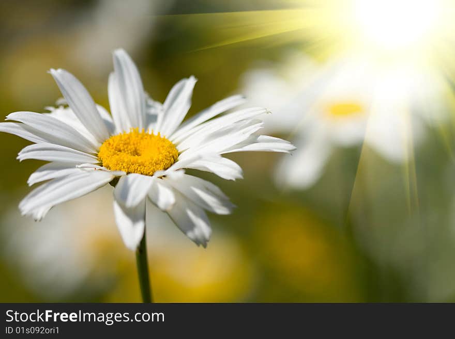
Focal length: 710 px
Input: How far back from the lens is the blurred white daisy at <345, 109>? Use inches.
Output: 11.5 in
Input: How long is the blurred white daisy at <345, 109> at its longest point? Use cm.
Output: 7.9 cm
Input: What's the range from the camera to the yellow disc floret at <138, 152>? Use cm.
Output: 18.2 cm
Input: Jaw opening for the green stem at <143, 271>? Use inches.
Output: 0.1 in
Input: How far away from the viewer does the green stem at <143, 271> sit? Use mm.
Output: 169 mm
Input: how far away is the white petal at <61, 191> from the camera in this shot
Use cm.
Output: 16.2 cm
